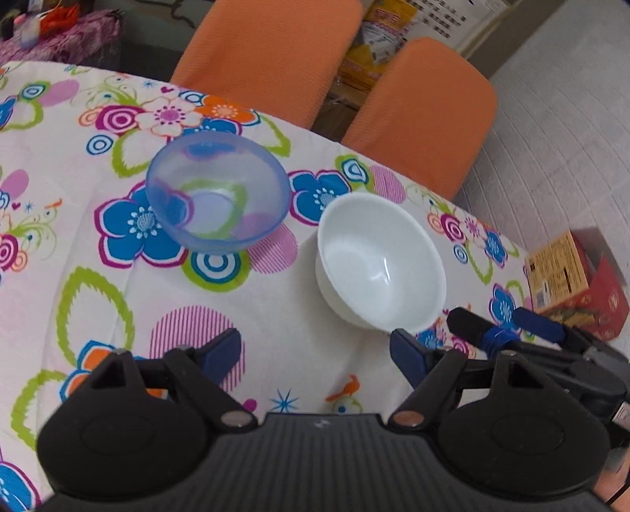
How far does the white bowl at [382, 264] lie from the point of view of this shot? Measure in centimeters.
26.9 centimeters
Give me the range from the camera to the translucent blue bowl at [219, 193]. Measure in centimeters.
22.7 centimeters
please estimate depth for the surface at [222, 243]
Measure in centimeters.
16.2 centimeters
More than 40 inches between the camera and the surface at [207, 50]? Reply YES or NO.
NO
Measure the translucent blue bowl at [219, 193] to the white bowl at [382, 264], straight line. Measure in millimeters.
158 millimeters
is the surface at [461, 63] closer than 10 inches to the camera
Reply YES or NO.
NO
